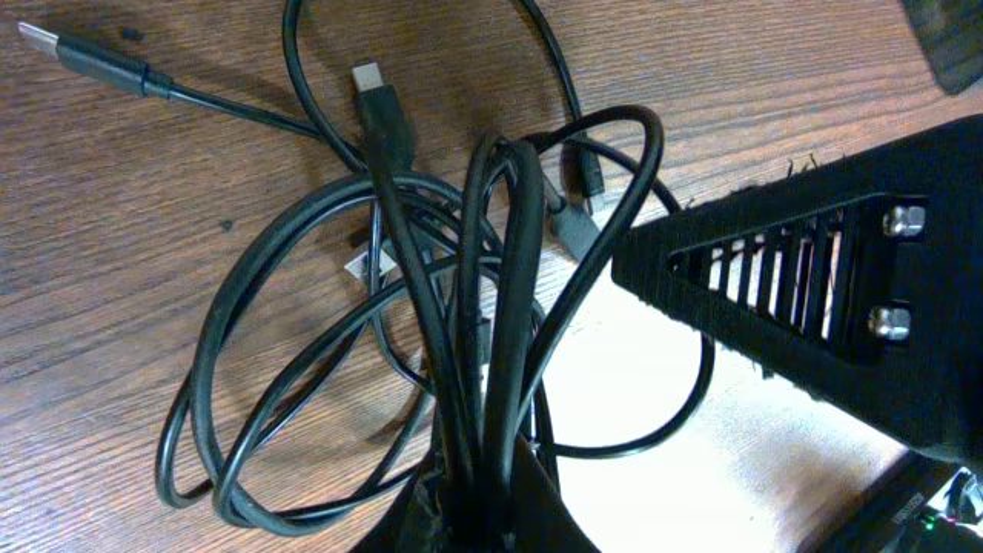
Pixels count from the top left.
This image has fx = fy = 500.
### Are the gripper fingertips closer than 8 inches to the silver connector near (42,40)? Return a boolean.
True

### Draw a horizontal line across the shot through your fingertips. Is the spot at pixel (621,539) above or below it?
Below

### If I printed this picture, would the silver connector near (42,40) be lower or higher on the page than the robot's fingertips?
Higher

